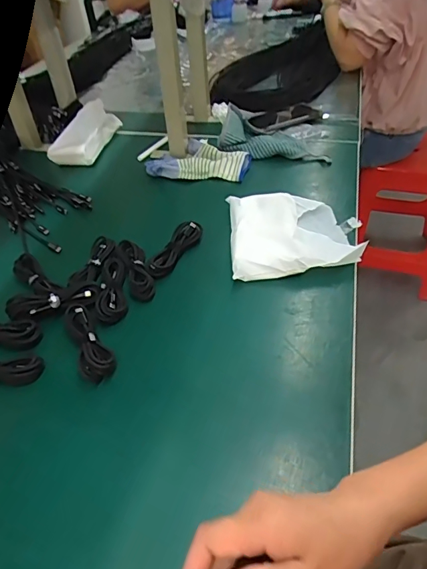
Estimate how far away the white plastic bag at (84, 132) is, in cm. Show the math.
Endpoints: (101, 100), (51, 161)
True size ≈ 15.8 cm
Apparent size = √((101 - 51)² + (161 - 100)²) = 79 px
Focal length ≈ 430 px
Depth = focal length · true size / apparent size = 430 · 15.8 / 79 = 86.0 cm
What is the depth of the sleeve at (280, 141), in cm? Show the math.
Endpoints: (217, 142), (331, 159)
True size ≈ 21.7 cm
Apparent size = √((331 - 217)² + (159 - 142)²) = 115 px
Depth = focal length · true size / apparent size = 430 · 21.7 / 115 = 81.1 cm
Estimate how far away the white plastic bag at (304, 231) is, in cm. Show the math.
Endpoints: (230, 255), (367, 243)
True size ≈ 19.6 cm
Apparent size = √((367 - 230)² + (255 - 243)²) = 138 px
Depth = focal length · true size / apparent size = 430 · 19.6 / 138 = 61.1 cm
